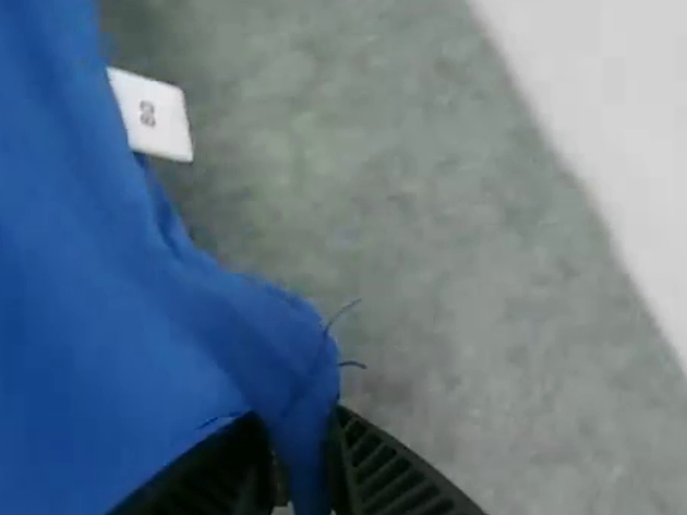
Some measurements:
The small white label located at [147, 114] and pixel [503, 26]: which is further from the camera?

pixel [503, 26]

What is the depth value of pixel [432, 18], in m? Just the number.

0.291

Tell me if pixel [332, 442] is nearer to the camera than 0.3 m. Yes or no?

yes

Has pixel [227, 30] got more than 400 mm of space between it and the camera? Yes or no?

no

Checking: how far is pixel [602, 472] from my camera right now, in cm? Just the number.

32.8

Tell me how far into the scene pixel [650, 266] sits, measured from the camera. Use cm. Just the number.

34.9

